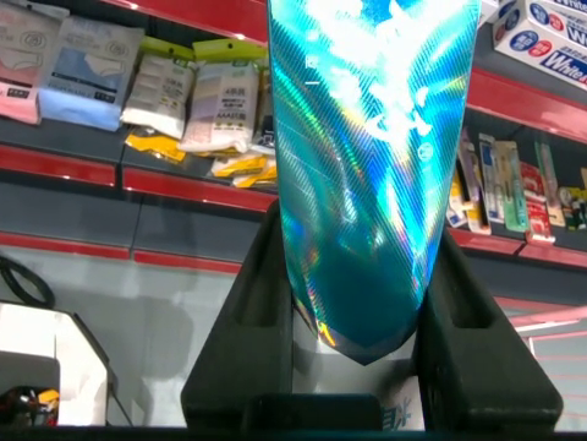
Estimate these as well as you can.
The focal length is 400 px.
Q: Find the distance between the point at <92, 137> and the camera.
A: Maybe 70.2 cm.
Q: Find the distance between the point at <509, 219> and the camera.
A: Maybe 91.9 cm.
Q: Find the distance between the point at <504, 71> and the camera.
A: Maybe 42.4 cm.
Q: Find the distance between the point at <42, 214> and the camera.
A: Maybe 102.4 cm.
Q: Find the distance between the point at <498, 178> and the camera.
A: Maybe 94.7 cm.
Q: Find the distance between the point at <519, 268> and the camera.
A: Maybe 136.5 cm.
